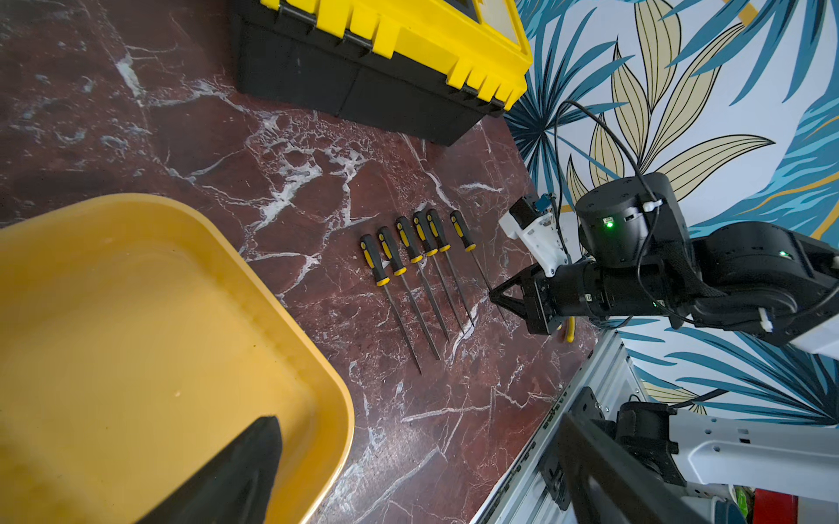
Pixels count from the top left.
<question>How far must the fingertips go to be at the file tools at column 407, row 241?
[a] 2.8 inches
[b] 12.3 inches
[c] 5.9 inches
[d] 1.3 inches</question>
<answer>b</answer>
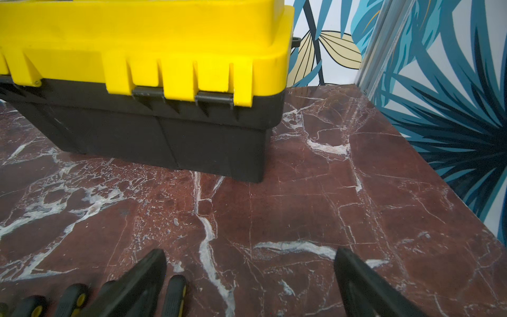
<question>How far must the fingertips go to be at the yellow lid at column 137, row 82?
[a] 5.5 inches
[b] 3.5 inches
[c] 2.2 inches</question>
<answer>a</answer>
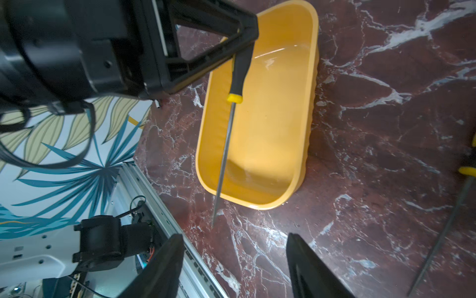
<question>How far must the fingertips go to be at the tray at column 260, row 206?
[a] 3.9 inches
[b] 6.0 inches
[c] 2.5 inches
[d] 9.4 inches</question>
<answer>a</answer>
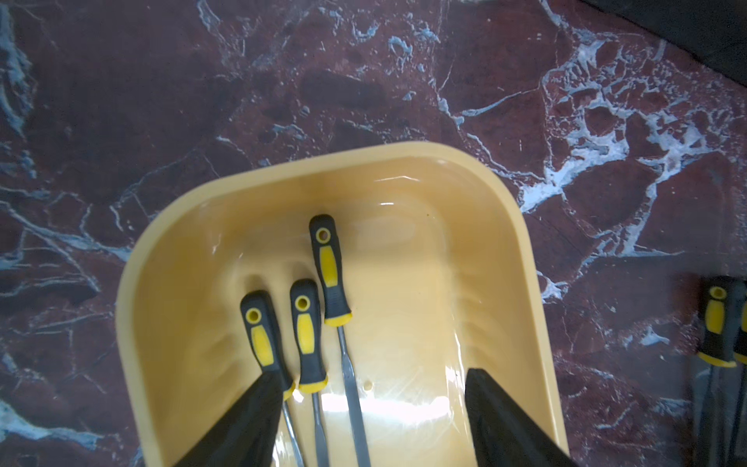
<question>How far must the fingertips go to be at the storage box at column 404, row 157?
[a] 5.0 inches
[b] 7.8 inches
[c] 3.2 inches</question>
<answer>c</answer>
